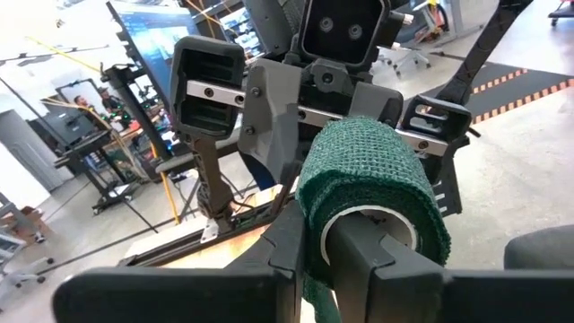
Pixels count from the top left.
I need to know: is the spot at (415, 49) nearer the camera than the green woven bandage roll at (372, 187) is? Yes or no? No
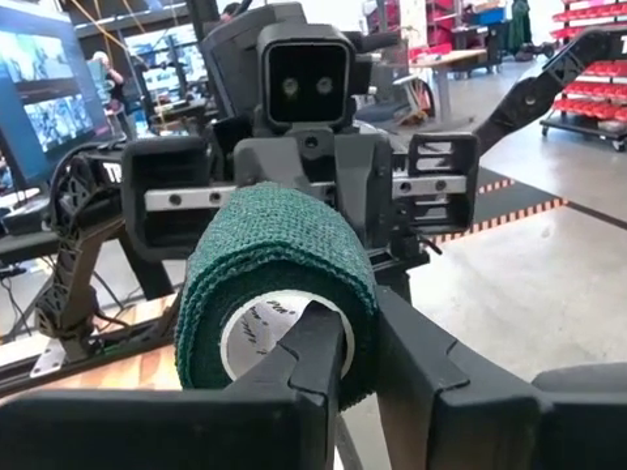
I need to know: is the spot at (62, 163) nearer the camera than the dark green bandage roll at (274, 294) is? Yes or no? No
